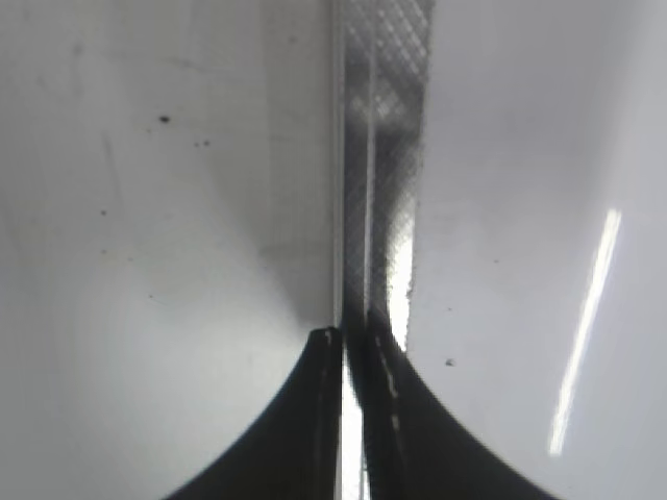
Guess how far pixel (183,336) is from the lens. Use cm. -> Pixel (183,336) sits about 12.7 cm away.
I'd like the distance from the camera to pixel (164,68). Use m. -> It's 0.099 m away.
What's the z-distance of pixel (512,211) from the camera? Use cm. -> Looks like 11.8 cm.
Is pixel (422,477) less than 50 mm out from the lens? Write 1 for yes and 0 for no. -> 0
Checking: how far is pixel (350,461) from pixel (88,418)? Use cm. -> My estimate is 7.1 cm.
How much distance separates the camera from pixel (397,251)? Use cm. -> Maybe 11.8 cm.
